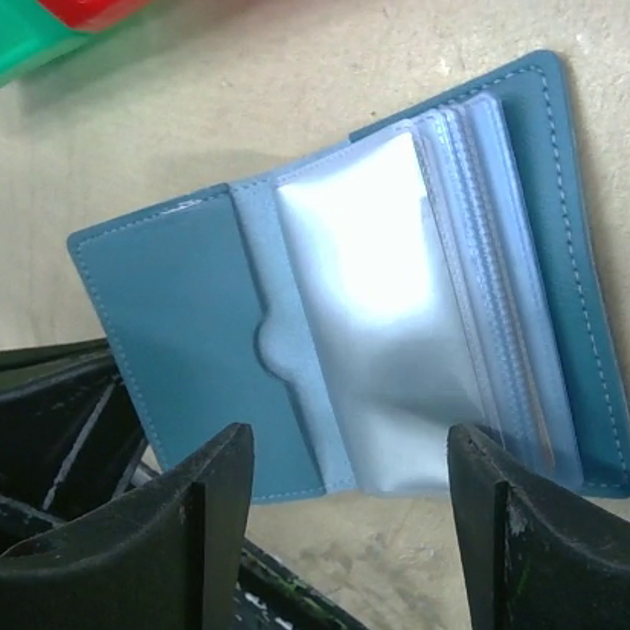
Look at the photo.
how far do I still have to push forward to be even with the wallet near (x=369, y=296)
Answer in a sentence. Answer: Measured along the approach axis, the fingertips are short of the wallet near (x=369, y=296) by 3.1 centimeters.
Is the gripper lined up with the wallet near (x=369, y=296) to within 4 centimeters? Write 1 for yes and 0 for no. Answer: 1
